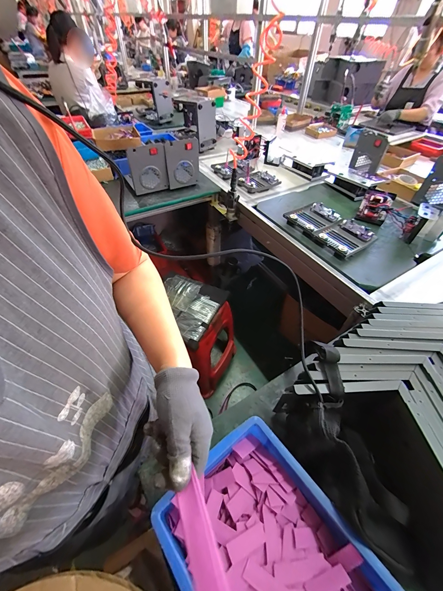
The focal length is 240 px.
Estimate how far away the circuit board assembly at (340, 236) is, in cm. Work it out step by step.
Edges: (312, 235), (376, 236)
True span parallel to the image plane ≈ 22.7 cm
Span in the image = sqrt((376 - 312)^2 + (236 - 235)^2) = 64 px
Depth = focal length * true span / span in the image = 240 * 22.7 / 64 = 85.1 cm
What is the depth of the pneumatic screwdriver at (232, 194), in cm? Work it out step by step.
Edges: (235, 167), (229, 222)
True span parallel to the image plane ≈ 23.9 cm
Span in the image = sqrt((235 - 229)^2 + (222 - 167)^2) = 55 px
Depth = focal length * true span / span in the image = 240 * 23.9 / 55 = 104.3 cm
